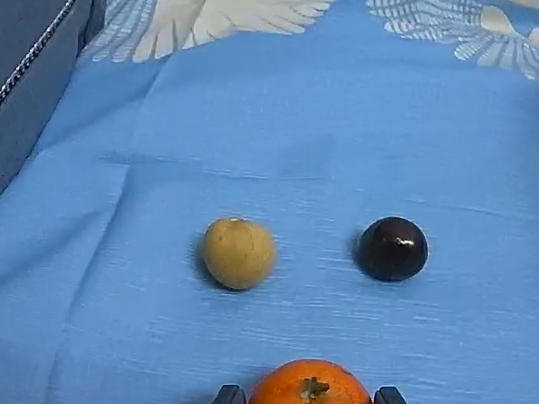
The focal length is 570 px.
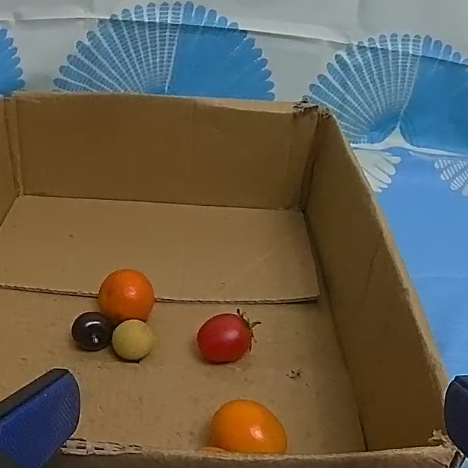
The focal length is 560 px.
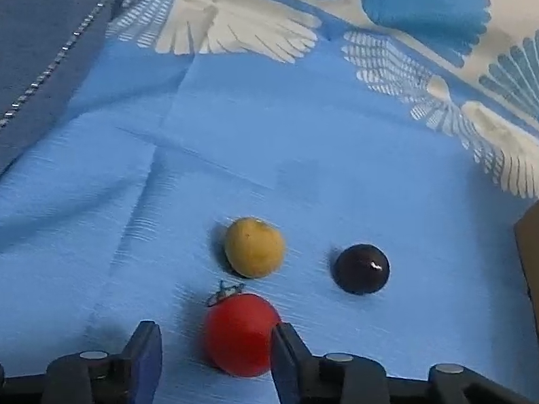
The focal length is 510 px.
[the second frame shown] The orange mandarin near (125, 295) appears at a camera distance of 36.0 cm.
